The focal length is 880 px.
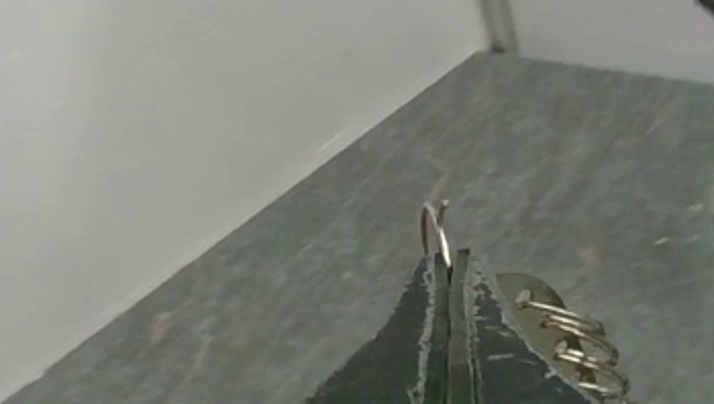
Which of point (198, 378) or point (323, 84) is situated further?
point (323, 84)

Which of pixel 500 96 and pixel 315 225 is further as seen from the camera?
pixel 500 96

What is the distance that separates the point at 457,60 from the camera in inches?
40.76

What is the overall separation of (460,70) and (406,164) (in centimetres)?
19.3

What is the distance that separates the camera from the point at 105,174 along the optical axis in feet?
2.549

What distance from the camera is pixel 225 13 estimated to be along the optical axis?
81.6cm

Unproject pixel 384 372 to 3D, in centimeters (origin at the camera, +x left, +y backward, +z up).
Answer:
(-0.3, -9.5, -1.8)

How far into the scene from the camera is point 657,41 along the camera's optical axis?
90.3 cm

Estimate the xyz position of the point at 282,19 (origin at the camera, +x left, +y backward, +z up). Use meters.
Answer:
(0.070, -0.860, 0.177)

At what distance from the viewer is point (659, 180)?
2.354 feet

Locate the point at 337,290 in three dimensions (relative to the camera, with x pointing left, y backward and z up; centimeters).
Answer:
(1.4, -73.5, -7.2)

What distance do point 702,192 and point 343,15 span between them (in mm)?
410

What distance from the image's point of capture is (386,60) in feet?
3.144

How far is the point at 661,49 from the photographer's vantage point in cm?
90.4

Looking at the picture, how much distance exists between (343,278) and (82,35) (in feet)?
0.948

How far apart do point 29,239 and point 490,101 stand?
461 millimetres

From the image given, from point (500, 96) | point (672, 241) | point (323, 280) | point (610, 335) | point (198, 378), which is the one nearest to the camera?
point (610, 335)

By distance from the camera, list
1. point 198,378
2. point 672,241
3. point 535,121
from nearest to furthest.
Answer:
point 672,241 → point 198,378 → point 535,121

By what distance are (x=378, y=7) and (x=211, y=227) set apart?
0.291m

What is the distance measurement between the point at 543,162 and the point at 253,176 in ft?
0.929

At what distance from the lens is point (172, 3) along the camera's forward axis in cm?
78.2

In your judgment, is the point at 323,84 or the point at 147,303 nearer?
the point at 147,303

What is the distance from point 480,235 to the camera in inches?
28.91
